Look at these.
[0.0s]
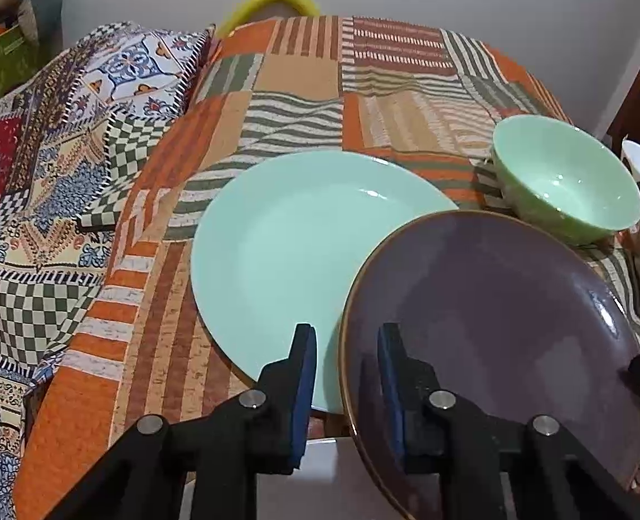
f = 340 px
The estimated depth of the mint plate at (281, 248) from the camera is 206 mm.
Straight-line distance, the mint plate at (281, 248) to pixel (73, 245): 256 mm.
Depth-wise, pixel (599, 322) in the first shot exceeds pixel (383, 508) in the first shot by 35 mm.
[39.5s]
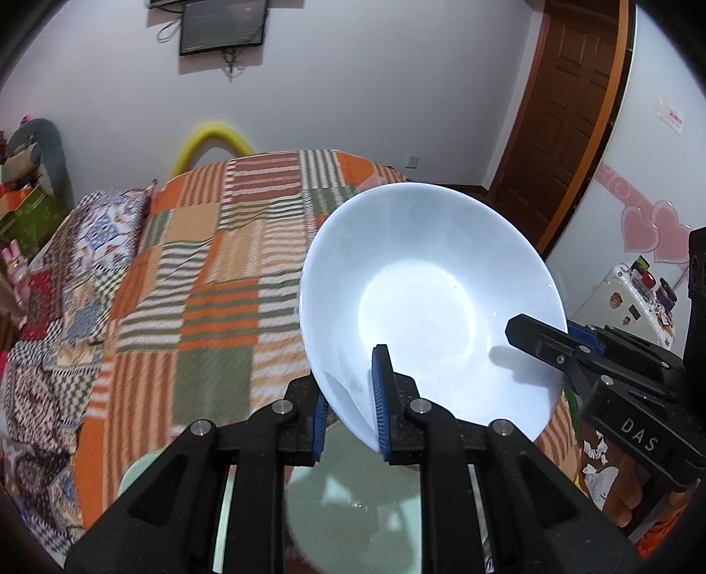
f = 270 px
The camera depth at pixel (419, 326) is 150 mm.
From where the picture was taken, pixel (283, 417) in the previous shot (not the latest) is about 77 mm away.
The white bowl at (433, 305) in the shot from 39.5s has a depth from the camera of 156 mm.
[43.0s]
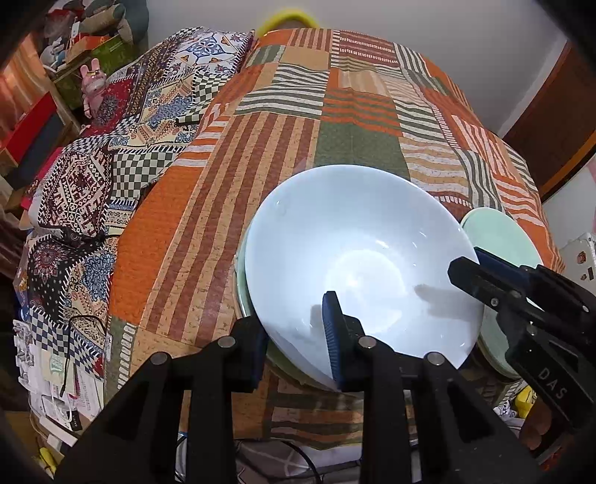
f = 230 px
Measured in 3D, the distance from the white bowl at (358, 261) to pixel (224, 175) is 159 mm.
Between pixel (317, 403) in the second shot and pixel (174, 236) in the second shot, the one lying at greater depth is pixel (174, 236) in the second shot.
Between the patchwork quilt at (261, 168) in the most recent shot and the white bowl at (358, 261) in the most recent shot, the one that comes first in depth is the white bowl.
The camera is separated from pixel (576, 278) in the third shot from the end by 166 mm.
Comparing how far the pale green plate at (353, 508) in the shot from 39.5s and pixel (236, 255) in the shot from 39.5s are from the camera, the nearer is the pale green plate at (353, 508) in the shot from 39.5s.
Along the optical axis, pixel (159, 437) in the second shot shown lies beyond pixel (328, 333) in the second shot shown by 99 mm.
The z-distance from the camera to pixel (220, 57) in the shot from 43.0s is 419 mm.
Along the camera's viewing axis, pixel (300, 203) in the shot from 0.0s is 226 mm out.
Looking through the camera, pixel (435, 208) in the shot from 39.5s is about 147 mm away.
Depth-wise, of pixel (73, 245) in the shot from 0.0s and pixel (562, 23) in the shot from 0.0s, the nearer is pixel (73, 245) in the shot from 0.0s.
